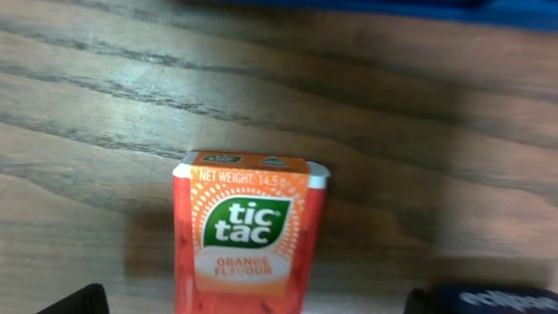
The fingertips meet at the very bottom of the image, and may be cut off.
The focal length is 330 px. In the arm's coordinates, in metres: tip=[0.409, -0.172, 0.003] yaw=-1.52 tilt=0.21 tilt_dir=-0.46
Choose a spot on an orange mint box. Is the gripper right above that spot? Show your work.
Orange mint box: pixel (247, 261)
Spot straight below the gripper: (249, 308)
Gap right in the image ~ -0.001 m
Gap up in the image ~ 0.019 m
Image right, in the arm's axes = (cos(yaw), sin(yaw)) = (cos(-1.52), sin(-1.52)) = (0.051, -0.999)
Image up, in the arm's axes = (-sin(yaw), cos(yaw)) = (0.999, 0.051)
Move = gap right * image right + gap up * image up = -0.001 * (0.051, -0.999) + 0.019 * (0.999, 0.051) = (0.019, 0.002) m
Goal = tip + move = (0.409, -0.172) + (0.019, 0.002) = (0.428, -0.170) m
Length of the move = sqrt(0.019**2 + 0.002**2) = 0.019 m
Lined up (within 0.02 m)? 0.019 < 0.02, so yes
